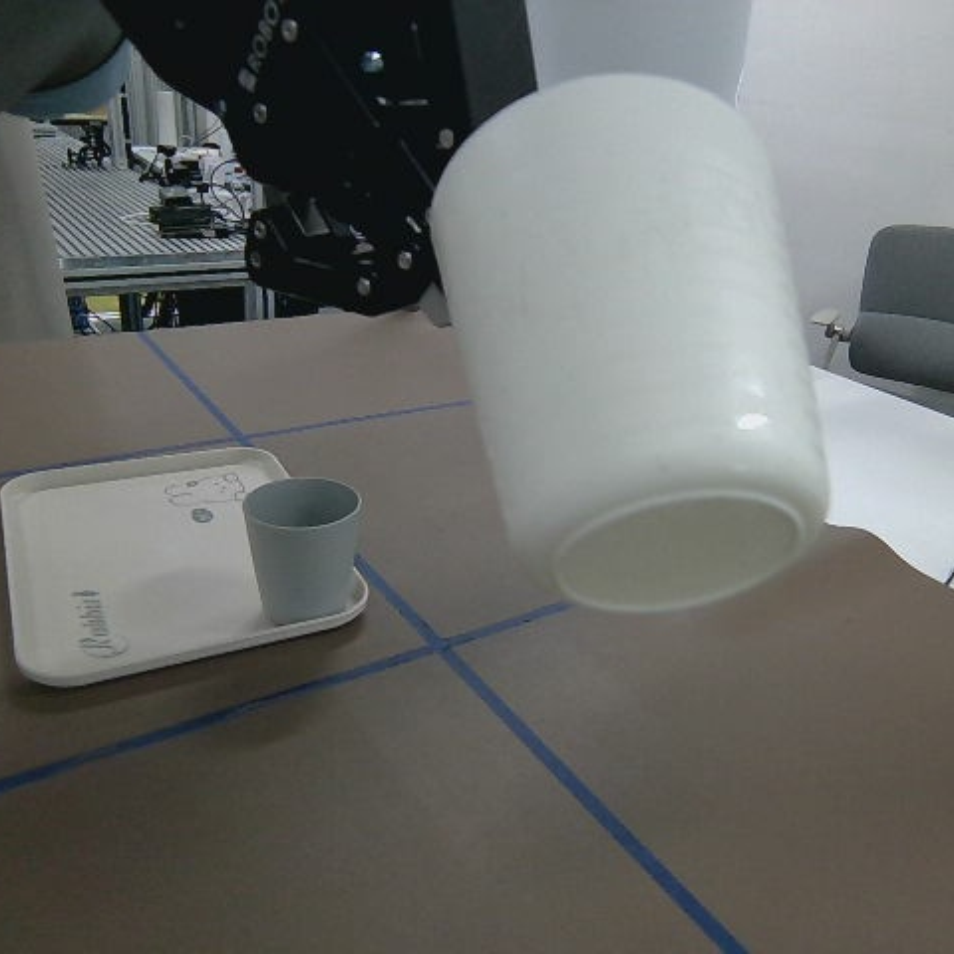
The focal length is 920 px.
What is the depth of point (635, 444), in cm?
18.3
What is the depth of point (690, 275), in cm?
19.1
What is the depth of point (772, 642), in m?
0.656
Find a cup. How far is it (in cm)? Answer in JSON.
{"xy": [299, 517], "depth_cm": 64.1}
